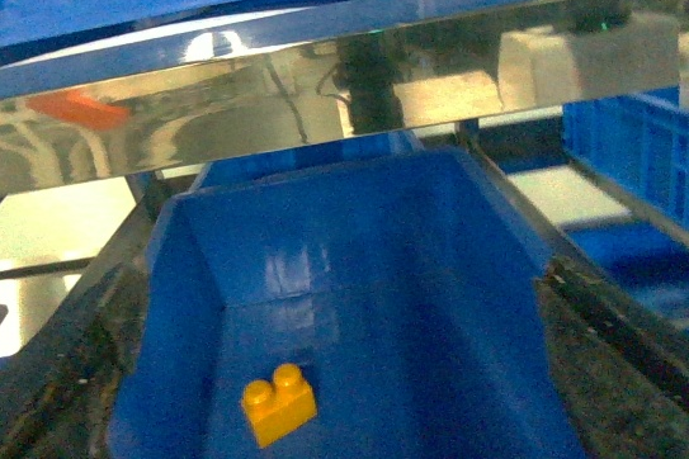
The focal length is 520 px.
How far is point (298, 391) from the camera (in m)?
0.479
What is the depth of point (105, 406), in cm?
8.1
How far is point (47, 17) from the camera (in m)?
0.189
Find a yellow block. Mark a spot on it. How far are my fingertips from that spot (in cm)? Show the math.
Where the fingertips would meet: at (335, 281), depth ≈ 10.0 cm
Yellow block: at (279, 403), depth ≈ 47.1 cm
Forward = object depth - fingertip depth = 47.1 - 10.0 = 37.1 cm
Right of the fingertips ≈ -1.9 cm
Down from the fingertips ≈ 19.7 cm
Total distance = √(forward² + right² + down²) = √(37.1² + (-1.9)² + 19.7²) = 42.0 cm
